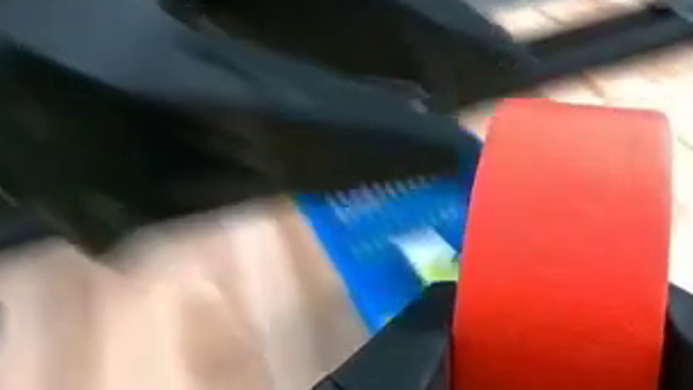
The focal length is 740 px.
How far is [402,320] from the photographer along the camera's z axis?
9.0 centimetres

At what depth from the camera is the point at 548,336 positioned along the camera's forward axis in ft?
0.28

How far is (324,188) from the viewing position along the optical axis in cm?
12.2

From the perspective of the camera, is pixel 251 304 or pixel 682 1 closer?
pixel 251 304

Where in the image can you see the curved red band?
[561,277]

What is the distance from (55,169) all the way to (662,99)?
1.700 ft

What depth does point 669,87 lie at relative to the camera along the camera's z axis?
1.845ft

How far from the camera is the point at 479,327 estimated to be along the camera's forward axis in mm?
86

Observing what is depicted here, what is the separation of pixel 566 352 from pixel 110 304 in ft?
1.42

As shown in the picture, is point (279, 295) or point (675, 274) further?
point (279, 295)

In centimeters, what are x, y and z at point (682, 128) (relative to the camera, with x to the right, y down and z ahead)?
(24.5, -4.9, 51.1)

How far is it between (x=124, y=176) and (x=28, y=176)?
15 mm

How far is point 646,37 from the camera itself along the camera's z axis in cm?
61.7

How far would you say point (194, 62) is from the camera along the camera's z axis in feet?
0.38

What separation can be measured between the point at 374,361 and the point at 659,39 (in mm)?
618

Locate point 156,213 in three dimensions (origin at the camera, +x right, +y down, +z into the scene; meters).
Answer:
(-0.031, 0.003, 0.135)

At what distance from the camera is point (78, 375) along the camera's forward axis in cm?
43.5

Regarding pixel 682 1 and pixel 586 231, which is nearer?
pixel 586 231
